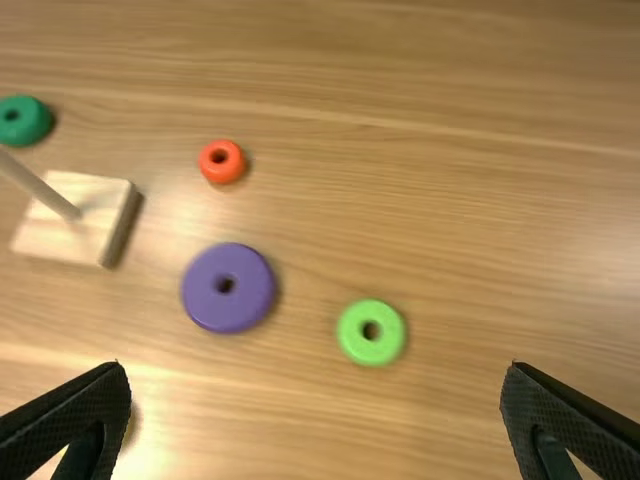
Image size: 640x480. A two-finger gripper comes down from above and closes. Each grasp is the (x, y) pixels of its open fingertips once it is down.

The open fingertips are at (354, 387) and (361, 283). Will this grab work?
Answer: Yes

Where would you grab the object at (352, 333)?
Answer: [[333, 306], [407, 365]]

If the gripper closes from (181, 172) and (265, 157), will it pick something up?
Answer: Yes

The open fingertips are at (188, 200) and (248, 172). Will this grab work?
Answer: No

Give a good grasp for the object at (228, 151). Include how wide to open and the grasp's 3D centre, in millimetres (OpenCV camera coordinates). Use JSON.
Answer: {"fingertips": [[193, 178], [254, 155]], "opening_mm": 63, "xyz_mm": [-87, -73, 378]}

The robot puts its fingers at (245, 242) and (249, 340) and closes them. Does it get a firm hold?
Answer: Yes

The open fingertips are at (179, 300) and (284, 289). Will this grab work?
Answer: Yes

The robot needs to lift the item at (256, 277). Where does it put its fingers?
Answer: [[187, 325], [271, 257]]

